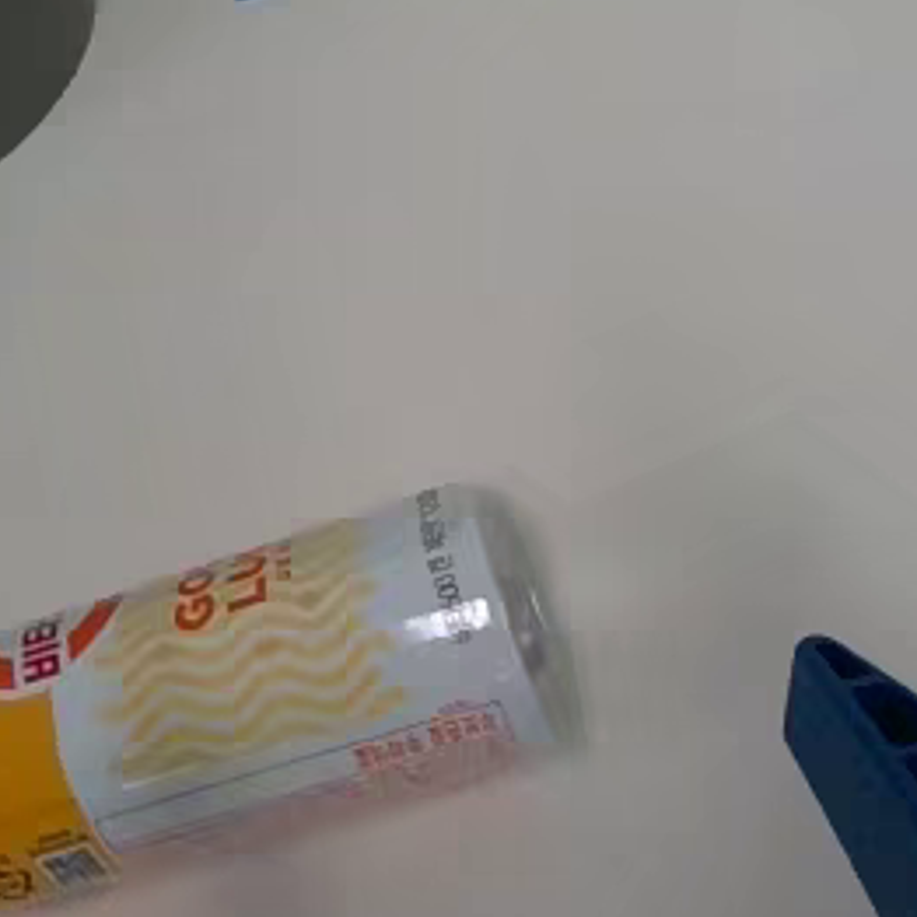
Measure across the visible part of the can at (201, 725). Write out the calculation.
Real size ≈ 5.1 cm
Opposite edges: (155, 583), (241, 846)
Size in pixels = √((241 − 155)² + (846 − 583)²) = 277 px
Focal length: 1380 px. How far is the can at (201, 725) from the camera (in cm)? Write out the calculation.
Distance from the camera = focal length × real size ÷ size in pixels = 1380 × 5.1 ÷ 277 = 25.4 cm
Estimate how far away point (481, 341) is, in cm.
33.8
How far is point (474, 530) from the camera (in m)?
0.25
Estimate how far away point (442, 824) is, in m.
0.27
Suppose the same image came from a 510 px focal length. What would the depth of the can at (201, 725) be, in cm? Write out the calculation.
Distance from the camera = focal length × real size ÷ size in pixels = 510 × 5.1 ÷ 277 = 9.4 cm
